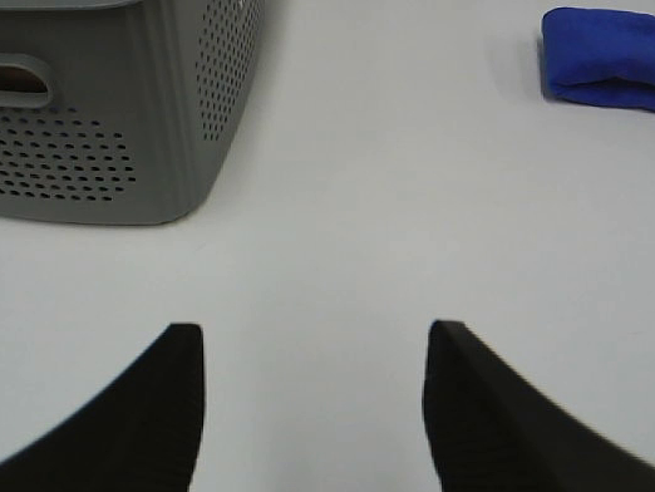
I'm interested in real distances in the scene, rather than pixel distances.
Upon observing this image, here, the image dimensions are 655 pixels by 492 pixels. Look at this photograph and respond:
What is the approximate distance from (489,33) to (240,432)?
17.61 inches

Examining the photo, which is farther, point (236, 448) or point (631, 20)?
point (631, 20)

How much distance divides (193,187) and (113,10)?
153mm

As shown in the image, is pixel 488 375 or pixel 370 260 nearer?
pixel 488 375

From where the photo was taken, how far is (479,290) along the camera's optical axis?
42.9cm

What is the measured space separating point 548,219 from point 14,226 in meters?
0.393

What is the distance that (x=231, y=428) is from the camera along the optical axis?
1.206 feet

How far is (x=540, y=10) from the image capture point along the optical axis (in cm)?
62.9

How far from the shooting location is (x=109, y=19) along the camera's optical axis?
1.008 feet

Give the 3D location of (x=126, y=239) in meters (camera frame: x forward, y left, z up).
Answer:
(0.445, 0.145, 0.005)

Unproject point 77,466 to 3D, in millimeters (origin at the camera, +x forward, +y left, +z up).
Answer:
(72, 29, -25)

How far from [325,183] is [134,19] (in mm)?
206

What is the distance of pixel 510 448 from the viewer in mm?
81

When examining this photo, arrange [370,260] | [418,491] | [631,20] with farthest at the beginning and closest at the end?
[631,20], [370,260], [418,491]

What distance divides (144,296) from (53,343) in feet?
0.202

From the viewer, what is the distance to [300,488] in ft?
1.149

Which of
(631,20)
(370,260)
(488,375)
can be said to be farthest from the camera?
(631,20)

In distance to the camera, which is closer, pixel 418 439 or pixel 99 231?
pixel 418 439

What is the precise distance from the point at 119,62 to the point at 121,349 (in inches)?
7.01

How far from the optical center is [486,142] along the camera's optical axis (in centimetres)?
51.3

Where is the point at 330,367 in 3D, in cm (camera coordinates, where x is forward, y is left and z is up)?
(39.2, -0.2, -7.5)

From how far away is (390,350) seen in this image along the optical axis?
1.312 feet

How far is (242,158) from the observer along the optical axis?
1.622 feet
